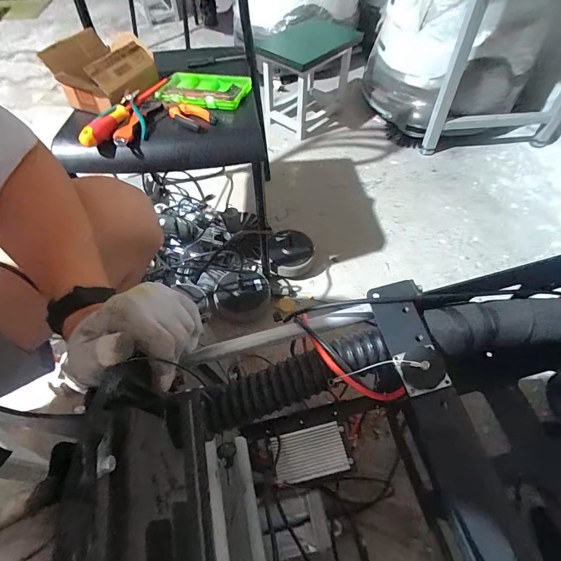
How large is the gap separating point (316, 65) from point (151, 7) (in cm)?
174.4

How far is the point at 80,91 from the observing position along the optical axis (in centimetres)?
65.2

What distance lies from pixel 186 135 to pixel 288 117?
85.0 centimetres

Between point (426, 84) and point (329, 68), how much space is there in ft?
2.003

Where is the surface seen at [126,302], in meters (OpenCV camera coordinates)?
(-0.125, 0.018, 0.275)

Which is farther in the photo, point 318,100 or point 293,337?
point 318,100

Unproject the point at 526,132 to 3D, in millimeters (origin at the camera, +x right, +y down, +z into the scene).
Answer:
(977, -588, 1350)

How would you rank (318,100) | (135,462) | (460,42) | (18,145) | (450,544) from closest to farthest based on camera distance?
(135,462) < (18,145) < (450,544) < (460,42) < (318,100)

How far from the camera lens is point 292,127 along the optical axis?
141.6 cm

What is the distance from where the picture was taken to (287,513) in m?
0.512

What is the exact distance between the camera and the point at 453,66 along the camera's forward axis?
1189 millimetres

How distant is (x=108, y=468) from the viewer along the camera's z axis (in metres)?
0.221

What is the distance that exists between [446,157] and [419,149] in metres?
0.107

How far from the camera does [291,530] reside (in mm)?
498

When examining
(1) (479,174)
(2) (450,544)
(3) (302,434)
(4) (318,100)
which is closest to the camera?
(2) (450,544)

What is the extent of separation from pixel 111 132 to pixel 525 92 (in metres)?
1.486

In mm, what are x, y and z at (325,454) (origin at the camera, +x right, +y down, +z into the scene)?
(73, 281, 549)

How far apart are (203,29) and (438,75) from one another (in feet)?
4.860

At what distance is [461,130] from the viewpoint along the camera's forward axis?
4.214 ft

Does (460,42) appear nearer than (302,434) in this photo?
No

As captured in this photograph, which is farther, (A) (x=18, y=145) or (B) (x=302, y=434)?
(B) (x=302, y=434)

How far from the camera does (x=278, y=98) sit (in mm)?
1720

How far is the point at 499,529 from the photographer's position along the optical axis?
409mm
